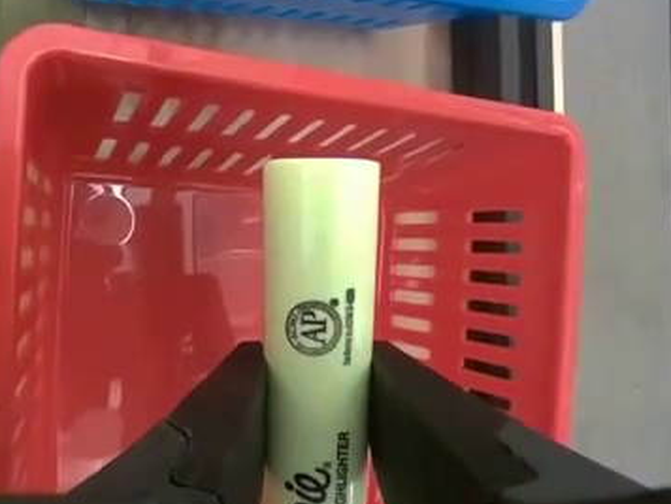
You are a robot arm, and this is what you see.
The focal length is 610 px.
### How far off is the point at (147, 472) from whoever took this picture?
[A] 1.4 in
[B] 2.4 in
[B] 2.4 in

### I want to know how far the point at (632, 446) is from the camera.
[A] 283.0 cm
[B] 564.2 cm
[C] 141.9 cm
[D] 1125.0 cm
[C] 141.9 cm

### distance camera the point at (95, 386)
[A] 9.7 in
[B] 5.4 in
[B] 5.4 in

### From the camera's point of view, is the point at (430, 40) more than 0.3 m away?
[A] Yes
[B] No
[B] No

